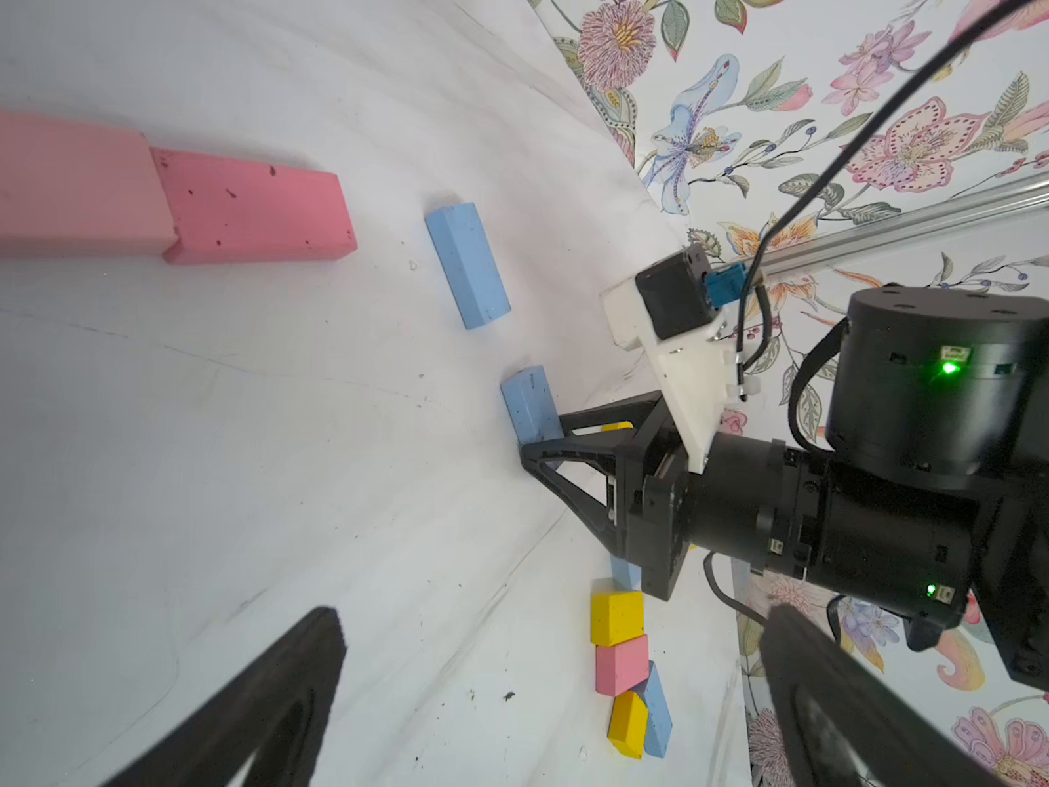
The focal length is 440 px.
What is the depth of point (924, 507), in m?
0.168
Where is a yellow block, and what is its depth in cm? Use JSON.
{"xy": [628, 728], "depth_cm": 30.6}
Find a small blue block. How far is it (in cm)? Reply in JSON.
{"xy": [650, 690], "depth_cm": 34.1}
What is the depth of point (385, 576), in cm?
18.4
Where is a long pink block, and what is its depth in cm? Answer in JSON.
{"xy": [252, 211], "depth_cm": 14.6}
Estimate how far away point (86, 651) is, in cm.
11.2
